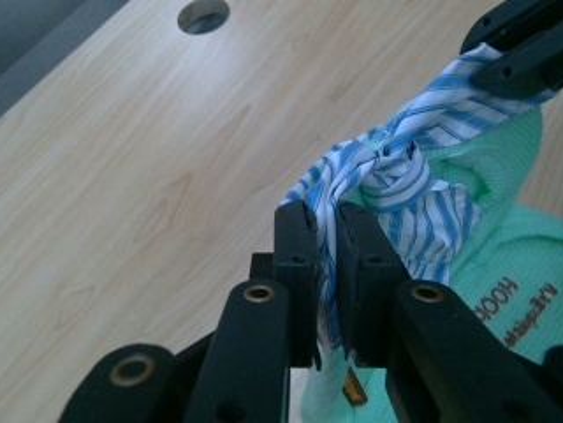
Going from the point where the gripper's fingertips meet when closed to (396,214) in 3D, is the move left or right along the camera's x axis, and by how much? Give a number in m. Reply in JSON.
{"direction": "right", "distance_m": 0.027}

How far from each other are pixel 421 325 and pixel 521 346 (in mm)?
173

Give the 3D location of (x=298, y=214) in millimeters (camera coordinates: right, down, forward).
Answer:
(4, 1, 96)

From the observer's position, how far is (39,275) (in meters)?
0.257

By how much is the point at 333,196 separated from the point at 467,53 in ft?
0.247

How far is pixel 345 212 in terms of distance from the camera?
0.093m

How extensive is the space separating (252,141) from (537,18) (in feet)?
0.619

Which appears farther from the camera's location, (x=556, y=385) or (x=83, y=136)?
(x=83, y=136)

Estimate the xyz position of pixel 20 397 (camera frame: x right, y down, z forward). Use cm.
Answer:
(-15.6, 11.0, 22.5)

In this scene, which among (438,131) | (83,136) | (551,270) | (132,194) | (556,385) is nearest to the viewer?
(556,385)

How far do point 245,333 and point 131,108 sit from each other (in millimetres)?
293

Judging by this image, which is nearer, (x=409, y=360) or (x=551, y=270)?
(x=409, y=360)

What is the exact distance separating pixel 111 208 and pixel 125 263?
0.045 metres

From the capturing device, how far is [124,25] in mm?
354

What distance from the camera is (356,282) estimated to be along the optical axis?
7.5 centimetres

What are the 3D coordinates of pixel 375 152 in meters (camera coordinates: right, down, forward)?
(0.026, -0.016, 0.105)

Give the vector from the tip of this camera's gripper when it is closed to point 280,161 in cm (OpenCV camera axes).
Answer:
(-1.0, -4.3, 15.5)

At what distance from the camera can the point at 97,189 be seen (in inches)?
11.04

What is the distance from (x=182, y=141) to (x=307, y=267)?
0.236 metres

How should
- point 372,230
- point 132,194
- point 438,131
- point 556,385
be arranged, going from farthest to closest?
point 132,194 → point 438,131 → point 372,230 → point 556,385

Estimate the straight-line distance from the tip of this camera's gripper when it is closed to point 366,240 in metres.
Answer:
0.033

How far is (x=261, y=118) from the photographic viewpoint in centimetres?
28.7

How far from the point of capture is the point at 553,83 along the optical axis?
0.121 meters

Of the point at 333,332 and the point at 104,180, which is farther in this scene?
the point at 104,180

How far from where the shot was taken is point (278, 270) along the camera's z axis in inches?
3.02

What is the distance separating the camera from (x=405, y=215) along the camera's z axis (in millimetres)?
121

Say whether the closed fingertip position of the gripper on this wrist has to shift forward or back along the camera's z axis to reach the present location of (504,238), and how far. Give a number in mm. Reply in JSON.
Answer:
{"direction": "forward", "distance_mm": 102}
